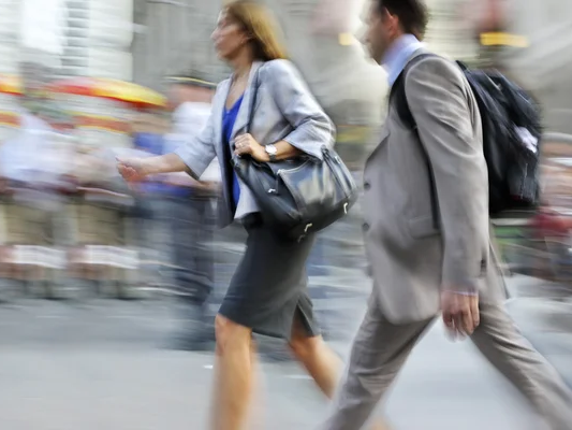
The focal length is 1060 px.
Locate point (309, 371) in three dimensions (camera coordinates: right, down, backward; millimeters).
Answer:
(87, 576, -3903)

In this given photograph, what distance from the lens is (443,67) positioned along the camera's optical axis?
2923 mm

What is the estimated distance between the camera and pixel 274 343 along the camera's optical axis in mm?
6140

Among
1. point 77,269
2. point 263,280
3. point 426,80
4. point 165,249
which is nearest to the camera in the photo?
point 426,80

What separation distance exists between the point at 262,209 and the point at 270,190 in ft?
0.23

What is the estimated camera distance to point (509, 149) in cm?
303

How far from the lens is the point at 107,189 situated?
8.58 m

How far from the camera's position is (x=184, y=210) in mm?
6572

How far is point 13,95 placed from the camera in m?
8.80

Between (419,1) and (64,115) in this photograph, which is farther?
(64,115)

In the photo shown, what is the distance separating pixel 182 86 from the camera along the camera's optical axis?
6.72 meters

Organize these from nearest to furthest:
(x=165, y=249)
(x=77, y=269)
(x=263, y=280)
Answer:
(x=263, y=280), (x=165, y=249), (x=77, y=269)

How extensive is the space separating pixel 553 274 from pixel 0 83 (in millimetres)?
4850

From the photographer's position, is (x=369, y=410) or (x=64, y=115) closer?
(x=369, y=410)

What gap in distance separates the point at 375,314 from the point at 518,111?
73 cm

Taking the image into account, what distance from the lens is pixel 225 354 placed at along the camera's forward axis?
3.68 meters

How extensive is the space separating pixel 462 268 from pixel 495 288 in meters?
0.28

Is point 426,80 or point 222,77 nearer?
point 426,80

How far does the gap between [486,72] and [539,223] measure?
3883mm

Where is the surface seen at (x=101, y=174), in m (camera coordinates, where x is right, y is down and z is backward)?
(-1.49, -0.32, -8.53)

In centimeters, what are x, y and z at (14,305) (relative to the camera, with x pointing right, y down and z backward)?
(-207, 69, -804)

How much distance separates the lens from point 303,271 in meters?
3.84

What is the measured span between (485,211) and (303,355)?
121 centimetres
